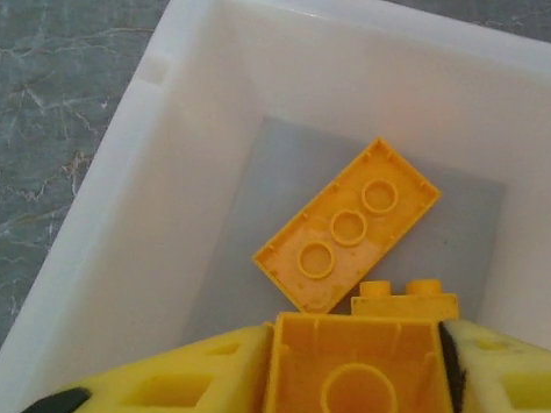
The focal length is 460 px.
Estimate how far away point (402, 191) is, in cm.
16.5
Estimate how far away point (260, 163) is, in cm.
18.0
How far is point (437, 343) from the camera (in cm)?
8.4
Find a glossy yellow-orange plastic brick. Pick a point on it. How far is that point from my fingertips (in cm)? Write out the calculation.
Where the fingertips would meet: pixel (349, 347), depth ≈ 9.4 cm
Glossy yellow-orange plastic brick: pixel (330, 246), depth ≈ 15.8 cm
Ahead = object depth - fingertip depth = 15.8 - 9.4 = 6.4 cm
Right of the fingertips ≈ -0.6 cm
Down from the fingertips ≈ -1.1 cm
Distance = sqrt(ahead^2 + right^2 + down^2) = sqrt(6.4^2 + (-0.6)^2 + (-1.1)^2) = 6.5 cm
